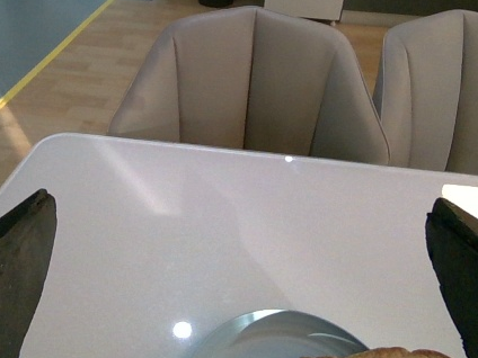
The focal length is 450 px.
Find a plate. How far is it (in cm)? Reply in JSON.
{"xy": [262, 343], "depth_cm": 43.8}
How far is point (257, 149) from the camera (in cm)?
84.6
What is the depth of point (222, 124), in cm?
82.9
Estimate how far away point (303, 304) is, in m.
0.486
